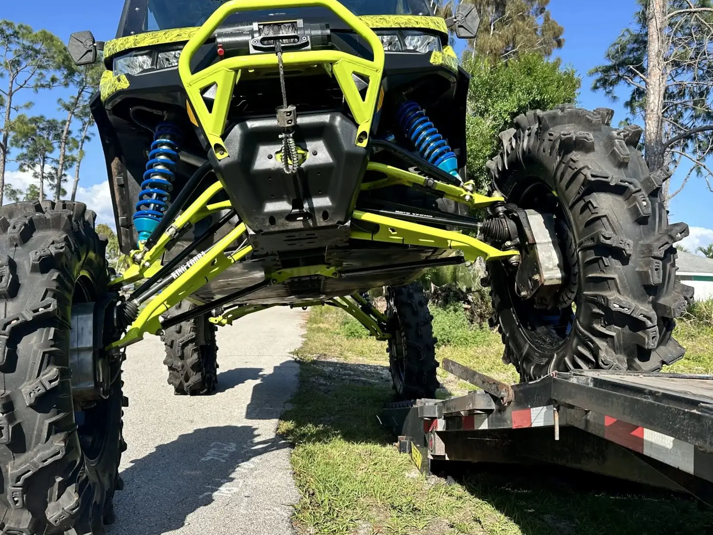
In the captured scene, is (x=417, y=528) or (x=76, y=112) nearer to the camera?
(x=417, y=528)

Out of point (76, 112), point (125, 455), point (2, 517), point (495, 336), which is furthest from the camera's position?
point (76, 112)

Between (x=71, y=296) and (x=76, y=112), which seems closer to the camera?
(x=71, y=296)

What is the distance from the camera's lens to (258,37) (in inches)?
105

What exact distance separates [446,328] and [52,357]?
11.7 metres

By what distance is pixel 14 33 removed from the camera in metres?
38.6

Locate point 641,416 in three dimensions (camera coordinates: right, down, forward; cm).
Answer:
(77, 40, 165)

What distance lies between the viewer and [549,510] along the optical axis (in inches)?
130

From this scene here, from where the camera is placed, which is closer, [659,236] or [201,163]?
[659,236]

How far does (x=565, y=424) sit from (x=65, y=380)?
2027mm

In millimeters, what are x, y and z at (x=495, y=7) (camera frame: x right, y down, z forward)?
(7424, -13927, 31980)

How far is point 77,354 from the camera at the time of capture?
2.82m

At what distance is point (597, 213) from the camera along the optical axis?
2.73m

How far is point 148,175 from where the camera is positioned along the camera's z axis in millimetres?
3291

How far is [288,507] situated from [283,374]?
540 centimetres

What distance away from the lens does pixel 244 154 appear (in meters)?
2.70

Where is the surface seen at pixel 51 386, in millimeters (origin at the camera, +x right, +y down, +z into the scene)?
(-1239, 483, 2473)

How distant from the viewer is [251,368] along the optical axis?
9516mm

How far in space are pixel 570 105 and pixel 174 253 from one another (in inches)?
107

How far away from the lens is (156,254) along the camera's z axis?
3.14 meters

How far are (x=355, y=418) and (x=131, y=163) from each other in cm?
314

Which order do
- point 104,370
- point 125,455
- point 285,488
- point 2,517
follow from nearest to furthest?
point 2,517, point 104,370, point 285,488, point 125,455

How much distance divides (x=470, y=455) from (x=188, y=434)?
2678 millimetres
